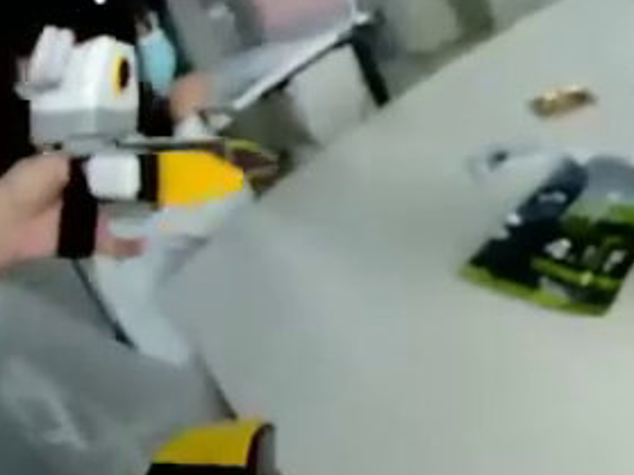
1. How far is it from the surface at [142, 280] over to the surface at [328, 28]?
Roughly 48 cm
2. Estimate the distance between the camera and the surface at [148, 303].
Roughly 61 cm
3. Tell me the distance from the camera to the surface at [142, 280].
Roughly 71 cm
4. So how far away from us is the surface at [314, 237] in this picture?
Roughly 48 cm
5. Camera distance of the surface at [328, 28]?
Roughly 73 cm
